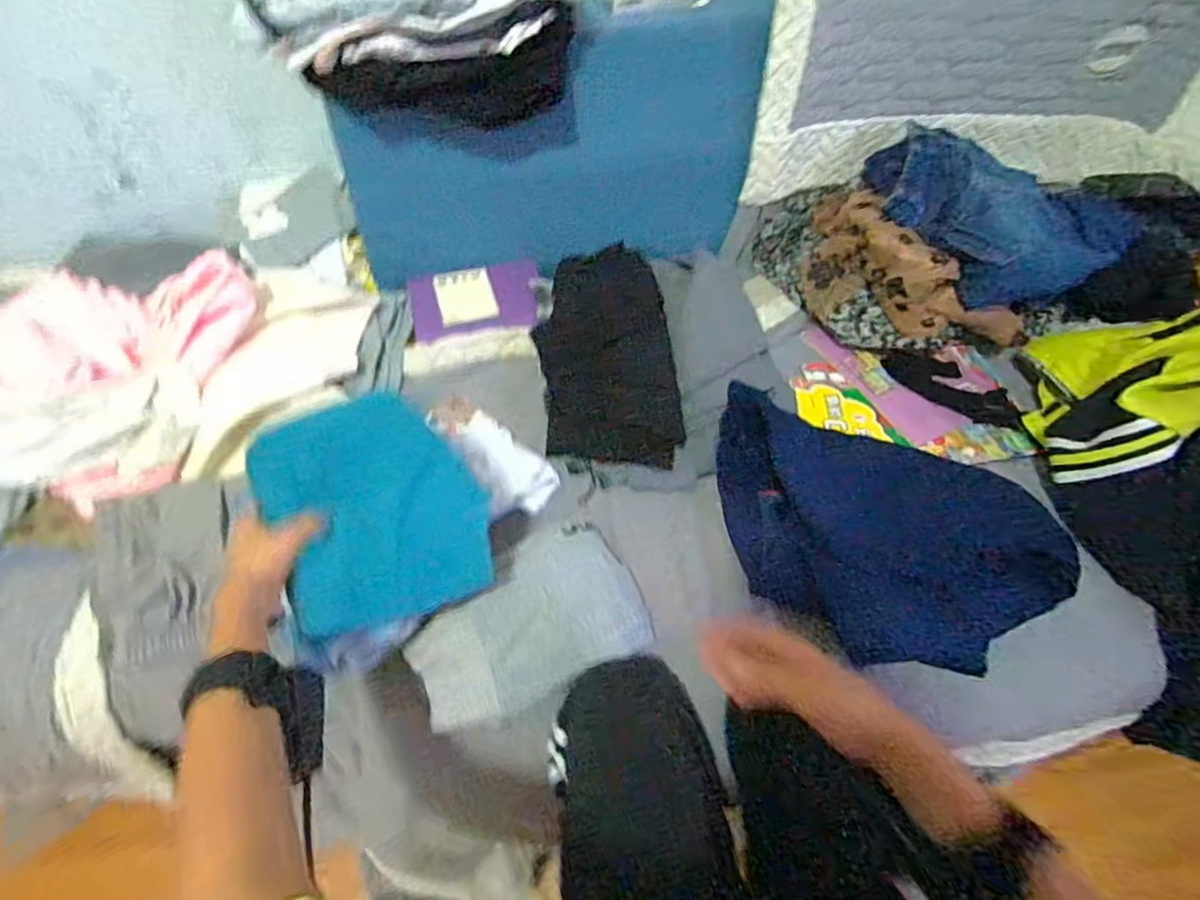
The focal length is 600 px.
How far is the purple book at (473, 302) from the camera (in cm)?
83.7
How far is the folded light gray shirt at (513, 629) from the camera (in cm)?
56.7
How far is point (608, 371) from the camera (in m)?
0.711
